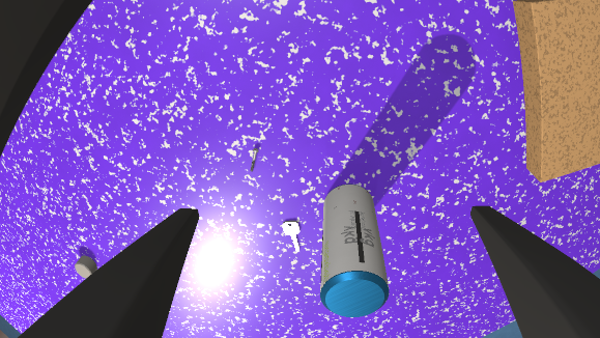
Query: Is the can at 351,254 out past 140mm from the camera?
Result: yes
Query: How far into the scene is the surface at 536,73, counting from the camera?
Result: 253mm
Query: please estimate depth for the box at 579,79
Result: 242mm
Query: Could you tell me how far apart the cylinder at 85,266 and the box at 579,79 really are?
Result: 654mm
